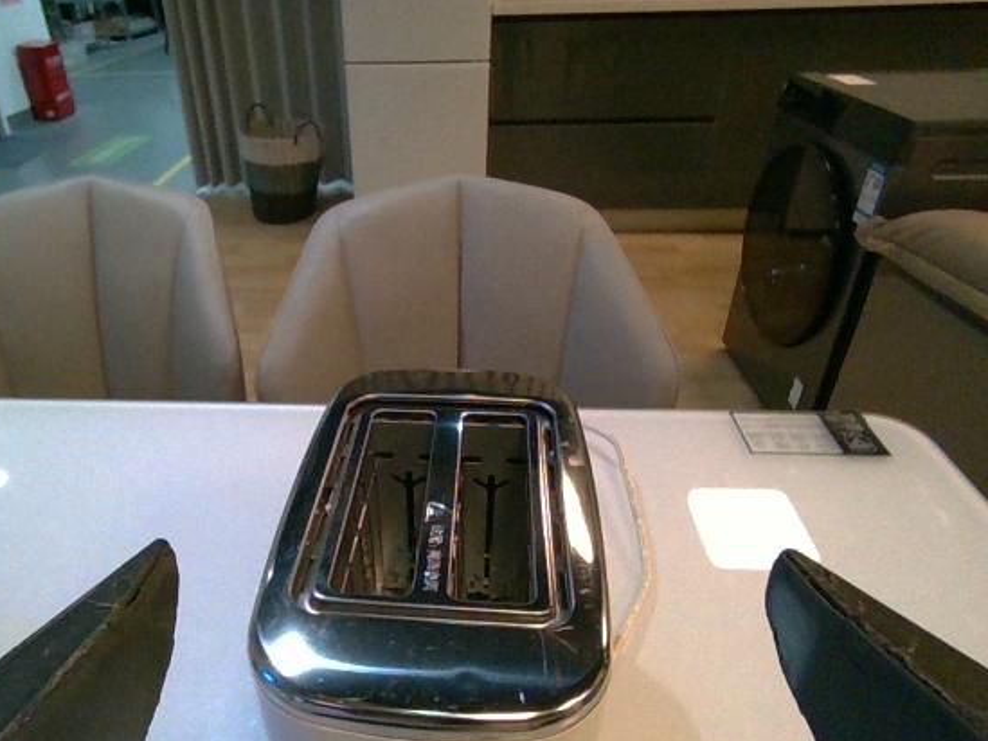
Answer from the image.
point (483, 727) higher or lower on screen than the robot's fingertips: lower
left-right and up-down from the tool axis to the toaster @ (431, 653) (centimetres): left 0.1 and down 15.7
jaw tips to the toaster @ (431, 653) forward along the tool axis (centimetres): 12.2
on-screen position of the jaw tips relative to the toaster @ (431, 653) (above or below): above
